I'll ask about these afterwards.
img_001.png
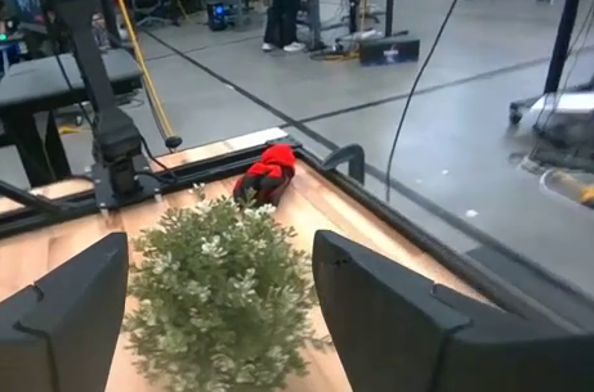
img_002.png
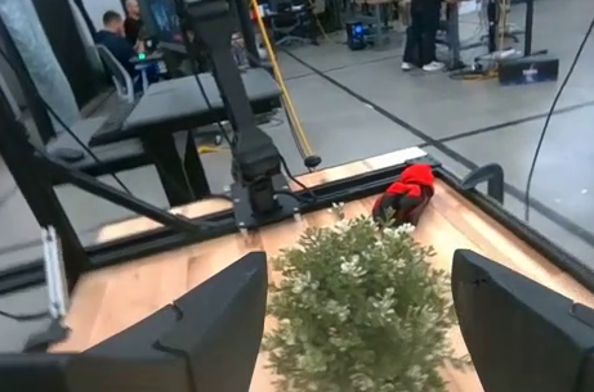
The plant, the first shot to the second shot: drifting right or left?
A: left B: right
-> B
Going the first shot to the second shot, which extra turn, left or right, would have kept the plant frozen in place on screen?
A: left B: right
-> B
